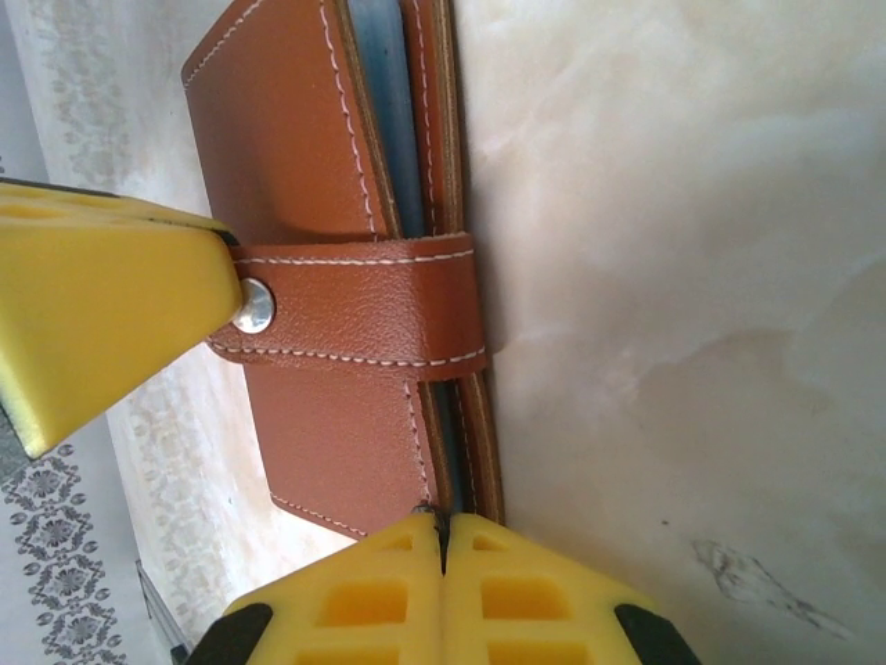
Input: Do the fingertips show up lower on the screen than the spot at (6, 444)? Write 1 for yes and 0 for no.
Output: 1.
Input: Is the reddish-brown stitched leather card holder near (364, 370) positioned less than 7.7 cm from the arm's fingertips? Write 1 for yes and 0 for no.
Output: 1
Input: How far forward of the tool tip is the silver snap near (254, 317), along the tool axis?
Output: The gripper's remaining advance to be level with the silver snap near (254, 317) is 0.9 in.
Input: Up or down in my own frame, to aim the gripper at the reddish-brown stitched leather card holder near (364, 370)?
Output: To aim directly at the reddish-brown stitched leather card holder near (364, 370), the end effector must shift, in its own frame, up.
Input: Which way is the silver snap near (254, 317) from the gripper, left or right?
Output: Relative to the gripper, the silver snap near (254, 317) is on the left.
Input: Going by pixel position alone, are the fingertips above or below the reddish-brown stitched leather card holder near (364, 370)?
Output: In the photo, the fingertips are below the reddish-brown stitched leather card holder near (364, 370).
